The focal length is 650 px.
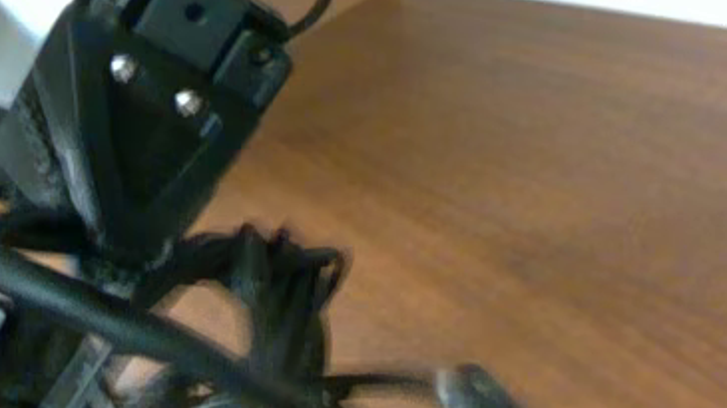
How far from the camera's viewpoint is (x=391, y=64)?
0.910 meters

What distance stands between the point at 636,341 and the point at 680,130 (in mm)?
252

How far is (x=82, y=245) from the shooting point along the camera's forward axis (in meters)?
0.148

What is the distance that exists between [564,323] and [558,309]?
0.046 feet

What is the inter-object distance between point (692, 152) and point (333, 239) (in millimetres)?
342

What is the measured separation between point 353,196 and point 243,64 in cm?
49.6

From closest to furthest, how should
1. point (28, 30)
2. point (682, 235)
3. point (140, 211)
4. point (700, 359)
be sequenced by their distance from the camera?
point (140, 211), point (28, 30), point (700, 359), point (682, 235)

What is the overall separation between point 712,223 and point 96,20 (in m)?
0.498

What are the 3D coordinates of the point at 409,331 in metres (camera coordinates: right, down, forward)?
(0.036, 0.102, 0.536)

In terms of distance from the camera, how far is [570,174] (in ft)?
2.041

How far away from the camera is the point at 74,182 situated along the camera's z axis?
5.93 inches

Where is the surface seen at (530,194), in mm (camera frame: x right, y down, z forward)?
(156, -10, 616)

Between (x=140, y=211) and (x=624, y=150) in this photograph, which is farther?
(x=624, y=150)

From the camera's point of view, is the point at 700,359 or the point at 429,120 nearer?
the point at 700,359

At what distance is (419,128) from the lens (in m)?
0.764

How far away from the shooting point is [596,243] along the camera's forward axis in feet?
1.795

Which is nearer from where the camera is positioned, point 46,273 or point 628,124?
point 46,273

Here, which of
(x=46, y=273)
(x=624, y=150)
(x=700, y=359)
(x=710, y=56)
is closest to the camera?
(x=46, y=273)

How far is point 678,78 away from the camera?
0.683 metres

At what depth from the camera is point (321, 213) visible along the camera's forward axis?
2.272 ft

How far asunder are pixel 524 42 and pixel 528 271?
406 millimetres

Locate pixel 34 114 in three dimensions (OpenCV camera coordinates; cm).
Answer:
(-9.5, -2.6, 18.1)

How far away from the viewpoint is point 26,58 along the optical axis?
20.0 cm
